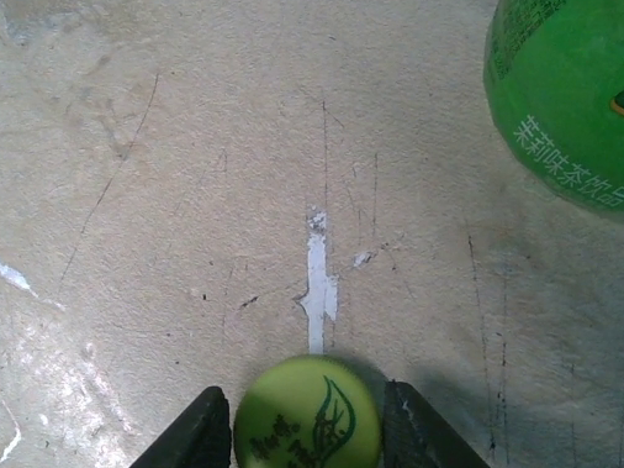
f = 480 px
How much deeper does point (377,246) sit in the image than the yellow-green cap seen at (307,436)?
A: 0.9 centimeters
B: 0.4 centimeters
C: 4.4 centimeters
D: 2.0 centimeters
D: 2.0 centimeters
How far off is the yellow-green cap seen at (307,436) from point (218,161)?
A: 12.5 centimeters
B: 43.5 centimeters
C: 6.7 centimeters
D: 23.3 centimeters
C: 6.7 centimeters
Give me the depth of point (218,161).
A: 11.9 centimeters
B: 25.2 centimeters
C: 5.6 centimeters
A: 11.9 centimeters
Point (538,154) and point (444,26): which one is nearer to the camera?
A: point (444,26)
B: point (538,154)
B: point (538,154)
I want to know how far point (444,26) is from point (377,246).
A: 2.8 centimeters
B: 13.5 centimeters
C: 6.2 centimeters
D: 29.5 centimeters
C: 6.2 centimeters
What's the depth of point (521,379) in this frame?
A: 10.4 centimeters
B: 21.9 centimeters
C: 46.2 centimeters
A: 10.4 centimeters
